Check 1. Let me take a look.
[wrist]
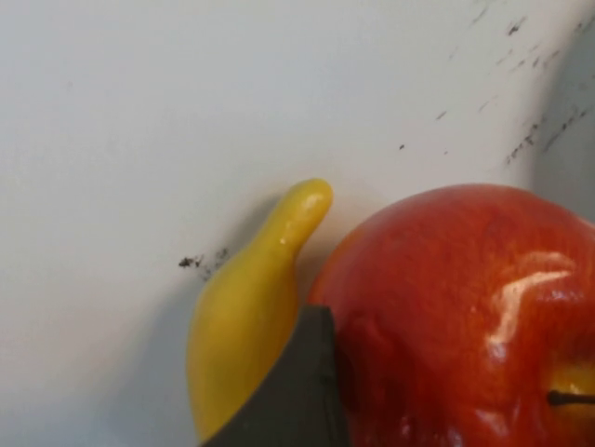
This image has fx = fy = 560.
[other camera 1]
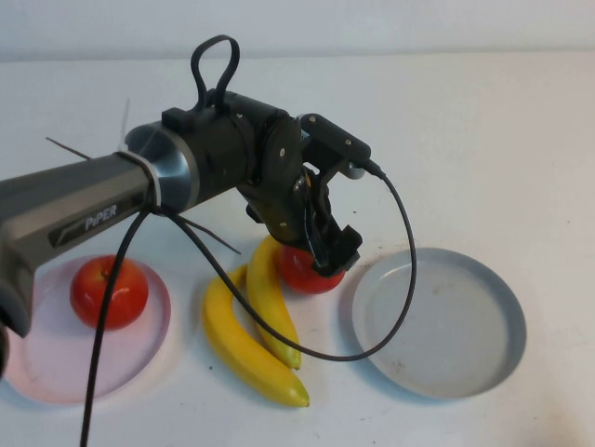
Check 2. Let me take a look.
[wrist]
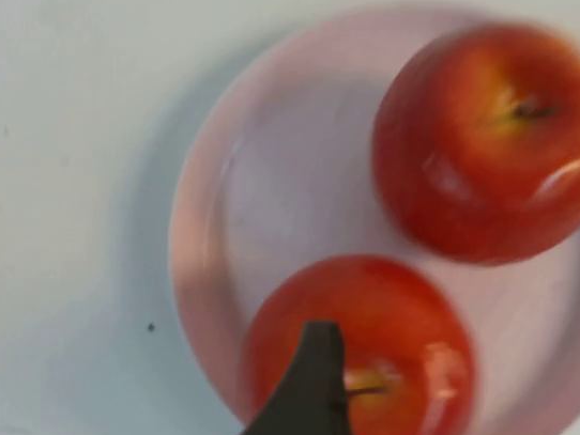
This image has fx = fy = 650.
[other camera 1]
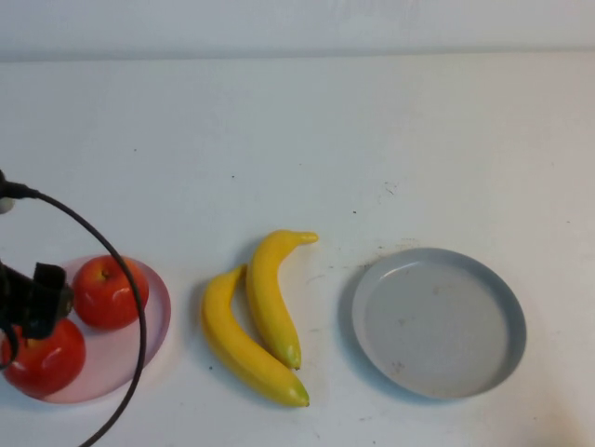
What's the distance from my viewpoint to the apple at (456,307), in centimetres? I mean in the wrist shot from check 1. About 9.2 cm.
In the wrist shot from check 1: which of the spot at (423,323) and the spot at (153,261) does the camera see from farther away The spot at (153,261).
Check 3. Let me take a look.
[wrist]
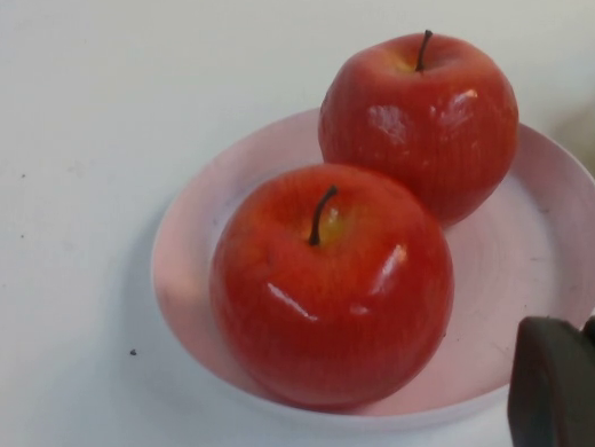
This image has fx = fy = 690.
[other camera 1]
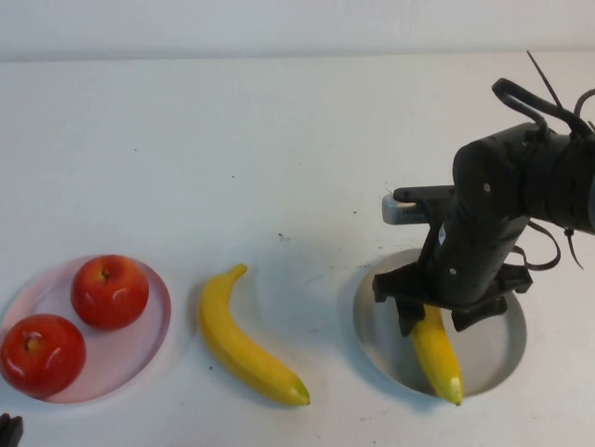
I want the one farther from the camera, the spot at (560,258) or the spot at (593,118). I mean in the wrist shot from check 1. The spot at (593,118).
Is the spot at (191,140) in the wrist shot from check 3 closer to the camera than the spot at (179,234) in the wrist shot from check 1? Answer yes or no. No.
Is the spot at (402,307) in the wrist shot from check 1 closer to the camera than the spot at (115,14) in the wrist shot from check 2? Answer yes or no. Yes.
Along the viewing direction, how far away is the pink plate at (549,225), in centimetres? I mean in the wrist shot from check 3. About 29.6 cm.
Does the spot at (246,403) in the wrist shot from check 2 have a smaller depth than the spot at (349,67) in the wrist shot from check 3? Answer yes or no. Yes.
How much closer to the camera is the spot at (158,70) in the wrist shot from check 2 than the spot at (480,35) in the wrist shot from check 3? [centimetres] 13.6 cm.
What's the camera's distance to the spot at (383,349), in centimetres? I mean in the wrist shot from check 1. About 9.4 cm.
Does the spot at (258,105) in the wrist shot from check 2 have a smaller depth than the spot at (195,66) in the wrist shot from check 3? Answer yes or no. Yes.
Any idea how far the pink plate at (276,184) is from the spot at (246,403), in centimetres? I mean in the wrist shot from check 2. About 9.9 cm.
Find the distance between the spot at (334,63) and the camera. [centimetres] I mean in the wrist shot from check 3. About 42.7 cm.
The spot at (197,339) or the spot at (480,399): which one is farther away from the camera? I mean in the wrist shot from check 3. The spot at (197,339).
